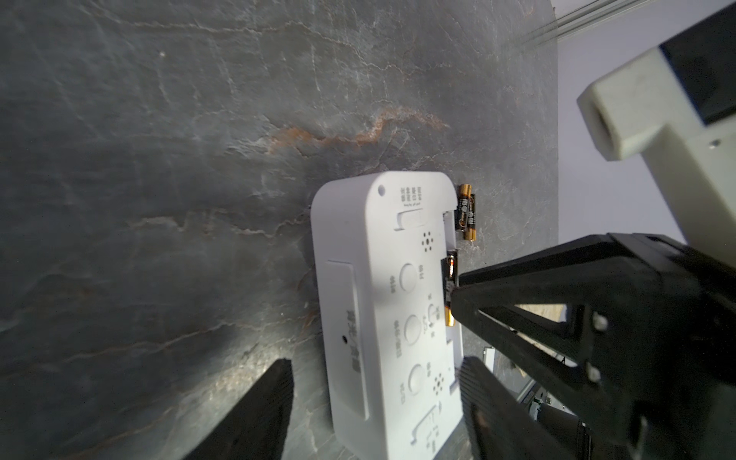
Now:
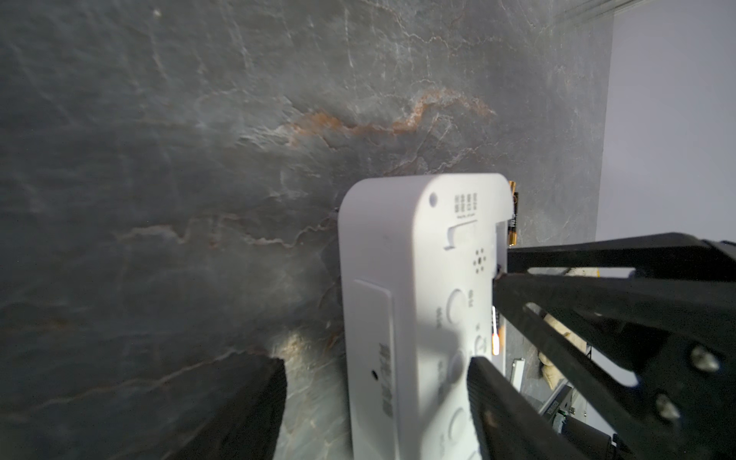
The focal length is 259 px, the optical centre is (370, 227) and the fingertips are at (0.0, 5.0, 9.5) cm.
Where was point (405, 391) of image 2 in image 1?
[368, 346]
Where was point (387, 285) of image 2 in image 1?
[350, 261]
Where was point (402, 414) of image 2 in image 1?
[367, 366]
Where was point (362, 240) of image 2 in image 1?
[329, 227]
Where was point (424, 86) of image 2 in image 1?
[383, 105]
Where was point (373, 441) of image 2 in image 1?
[346, 400]
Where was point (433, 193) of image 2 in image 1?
[381, 185]
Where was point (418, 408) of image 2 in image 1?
[379, 358]
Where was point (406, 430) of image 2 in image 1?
[371, 379]
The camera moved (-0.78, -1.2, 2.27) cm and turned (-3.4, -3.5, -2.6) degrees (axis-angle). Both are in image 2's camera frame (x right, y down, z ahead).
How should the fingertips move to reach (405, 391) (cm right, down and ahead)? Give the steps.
Match in image 1: (368, 346)
Lens distortion: small
Without the rotation = (368, 346) rotated by (3.4, 3.5, 2.6) degrees = (379, 328)
Parallax in y = 328 - 391 = -63 px
Pixels from centre = 328 - 227 = 101 px
Depth = (focal length * move down - pixels from centre * move ahead) / parallax = (259 * (-1.2) - 101 * 2.27) / (-63) = (-310.8 - 229.27) / (-63) = -540.07 / (-63) = 8.6 cm
Right of the camera: about 1.2 cm
Down from the camera: about 5.1 cm
Offset = (right, down, depth) - fingertips = (1.2, 5.1, 8.6) - (0.0, 5.0, 9.5) = (1.2, 0.1, -0.9) cm
Between the fingers? yes
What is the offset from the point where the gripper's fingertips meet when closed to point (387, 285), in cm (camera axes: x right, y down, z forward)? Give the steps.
Match in image 1: (350, 261)
Lens distortion: small
Without the rotation = (350, 261) rotated by (3.4, 3.5, 2.6) degrees = (365, 245)
Parallax in y = 245 - 285 = -40 px
Pixels from centre = 245 - 227 = 18 px
Depth = (focal length * move down - pixels from centre * move ahead) / parallax = (259 * (-1.2) - 18 * 2.27) / (-40) = (-310.8 - 40.86) / (-40) = -351.66 / (-40) = 8.8 cm
Right of the camera = (x - centre x) * depth / focal length = (387 - 370) * 8.8 / 259 = 0.6 cm
Down from the camera = (y - centre y) * depth / focal length = (285 - 227) * 8.8 / 259 = 2.0 cm
Offset = (right, down, depth) - fingertips = (0.6, 2.0, 8.8) - (0.0, 5.0, 9.5) = (0.6, -3.0, -0.7) cm
Between the fingers? no
